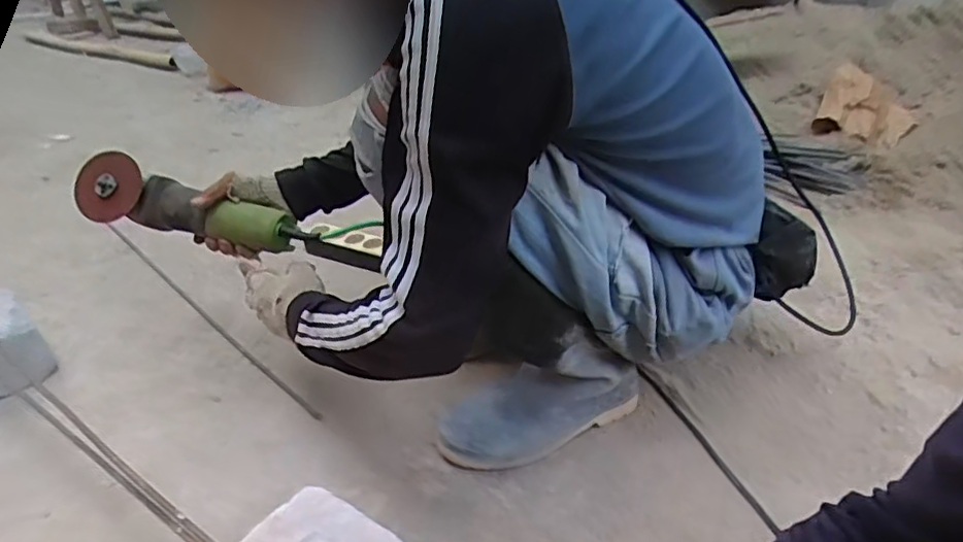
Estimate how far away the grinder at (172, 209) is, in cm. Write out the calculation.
Endpoints: (74, 182), (296, 221)
Actual size ≈ 29.9 cm
Size in pixels = √((296 − 74)² + (221 − 182)²) = 225 px
Focal length ≈ 630 px
Depth = focal length × actual size ÷ size in pixels = 630 × 29.9 ÷ 225 = 83.7 cm
